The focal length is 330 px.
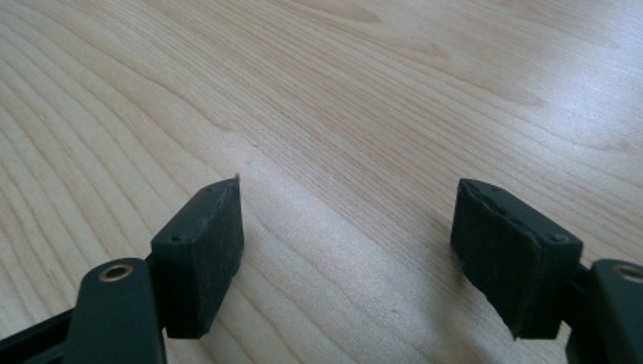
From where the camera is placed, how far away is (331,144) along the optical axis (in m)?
0.126

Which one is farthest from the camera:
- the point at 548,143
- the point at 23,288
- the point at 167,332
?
the point at 548,143

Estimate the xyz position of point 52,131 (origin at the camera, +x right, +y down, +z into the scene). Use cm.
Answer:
(-10.6, -2.0, 12.9)

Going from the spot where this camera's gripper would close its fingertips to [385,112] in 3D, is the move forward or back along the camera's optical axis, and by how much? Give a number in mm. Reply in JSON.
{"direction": "forward", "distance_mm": 21}

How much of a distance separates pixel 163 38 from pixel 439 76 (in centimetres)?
13.0

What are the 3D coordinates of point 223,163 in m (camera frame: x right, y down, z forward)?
(-0.036, -0.007, 0.122)

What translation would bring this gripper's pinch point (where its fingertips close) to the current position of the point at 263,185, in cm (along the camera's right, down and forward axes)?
(-2.9, -0.5, 0.5)

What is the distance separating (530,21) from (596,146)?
0.077 meters

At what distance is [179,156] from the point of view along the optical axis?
123 mm

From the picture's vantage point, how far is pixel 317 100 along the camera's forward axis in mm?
137

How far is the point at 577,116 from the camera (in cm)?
13.3

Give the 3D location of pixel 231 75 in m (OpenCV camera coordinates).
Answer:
(-0.039, -0.047, 0.145)

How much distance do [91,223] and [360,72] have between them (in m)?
0.119

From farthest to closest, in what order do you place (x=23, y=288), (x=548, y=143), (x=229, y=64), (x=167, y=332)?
(x=229, y=64)
(x=548, y=143)
(x=23, y=288)
(x=167, y=332)

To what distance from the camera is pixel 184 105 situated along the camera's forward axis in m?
0.136

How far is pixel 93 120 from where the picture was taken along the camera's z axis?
132 millimetres

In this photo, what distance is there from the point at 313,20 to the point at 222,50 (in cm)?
4.8

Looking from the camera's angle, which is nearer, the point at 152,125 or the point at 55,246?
the point at 55,246

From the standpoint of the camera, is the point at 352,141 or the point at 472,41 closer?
the point at 352,141

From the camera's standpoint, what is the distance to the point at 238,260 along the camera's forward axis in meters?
0.101

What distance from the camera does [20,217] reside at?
0.111 m

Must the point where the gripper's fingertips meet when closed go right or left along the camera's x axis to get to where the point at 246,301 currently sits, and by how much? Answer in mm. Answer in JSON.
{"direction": "left", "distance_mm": 31}

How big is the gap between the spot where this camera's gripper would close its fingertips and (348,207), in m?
0.002

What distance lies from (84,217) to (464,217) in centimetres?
12.0

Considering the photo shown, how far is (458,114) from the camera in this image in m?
0.133

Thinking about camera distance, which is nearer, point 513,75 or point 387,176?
point 387,176

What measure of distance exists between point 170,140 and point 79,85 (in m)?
0.055
